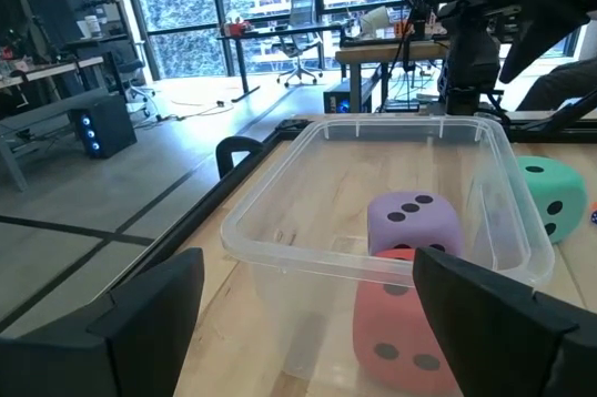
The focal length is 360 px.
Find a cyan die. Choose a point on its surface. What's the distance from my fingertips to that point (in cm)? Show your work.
Where the fingertips would meet: pixel (314, 263), depth ≈ 11.0 cm
Cyan die: pixel (556, 182), depth ≈ 36.6 cm
Forward = object depth - fingertip depth = 36.6 - 11.0 = 25.6 cm
Right of the fingertips ≈ 27.4 cm
Down from the fingertips ≈ -3.8 cm
Straight-line distance = √(forward² + right² + down²) = √(25.6² + 27.4² + (-3.8)²) = 37.7 cm
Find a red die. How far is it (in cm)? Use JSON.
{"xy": [397, 352], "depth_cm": 23.7}
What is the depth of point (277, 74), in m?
5.14
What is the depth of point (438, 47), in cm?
174.5
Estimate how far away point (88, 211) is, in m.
2.55
